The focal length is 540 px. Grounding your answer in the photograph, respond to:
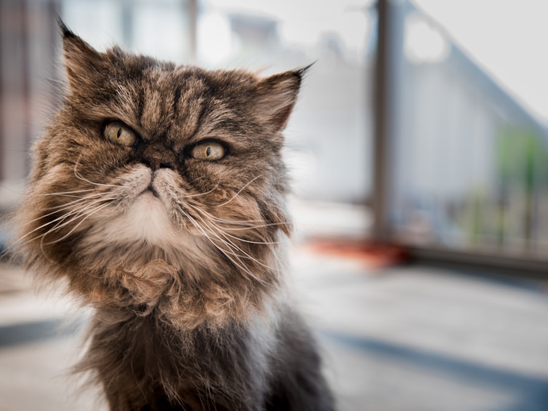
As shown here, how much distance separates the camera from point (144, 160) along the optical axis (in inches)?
28.6

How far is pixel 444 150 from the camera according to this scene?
385cm

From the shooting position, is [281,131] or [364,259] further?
[364,259]

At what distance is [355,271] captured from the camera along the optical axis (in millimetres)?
3366

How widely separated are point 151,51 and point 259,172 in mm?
372

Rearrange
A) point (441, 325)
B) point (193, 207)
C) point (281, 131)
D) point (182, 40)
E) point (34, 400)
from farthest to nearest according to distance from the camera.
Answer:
1. point (182, 40)
2. point (441, 325)
3. point (34, 400)
4. point (281, 131)
5. point (193, 207)

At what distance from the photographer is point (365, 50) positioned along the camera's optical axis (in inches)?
157

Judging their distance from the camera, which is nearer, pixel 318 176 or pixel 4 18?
pixel 318 176

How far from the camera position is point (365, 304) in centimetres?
260

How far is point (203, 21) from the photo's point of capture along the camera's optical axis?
179 inches

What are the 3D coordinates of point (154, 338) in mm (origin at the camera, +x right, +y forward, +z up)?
(-181, 814, -202)

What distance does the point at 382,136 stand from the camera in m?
3.91

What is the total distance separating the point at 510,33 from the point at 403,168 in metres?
1.13

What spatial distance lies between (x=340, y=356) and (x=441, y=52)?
266 cm

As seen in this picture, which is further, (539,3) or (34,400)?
(539,3)

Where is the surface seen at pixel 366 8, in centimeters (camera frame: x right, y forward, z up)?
(67, 390, 142)

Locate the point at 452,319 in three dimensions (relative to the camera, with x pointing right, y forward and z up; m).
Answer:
(0.77, 2.34, -0.49)

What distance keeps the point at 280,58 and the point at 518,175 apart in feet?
6.34

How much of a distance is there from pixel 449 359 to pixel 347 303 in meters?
0.87

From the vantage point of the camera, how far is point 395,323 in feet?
7.46

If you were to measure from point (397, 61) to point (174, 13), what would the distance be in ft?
6.61

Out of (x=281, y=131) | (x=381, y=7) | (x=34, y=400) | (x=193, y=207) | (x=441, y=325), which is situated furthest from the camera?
(x=381, y=7)

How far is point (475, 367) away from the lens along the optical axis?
1.72 metres
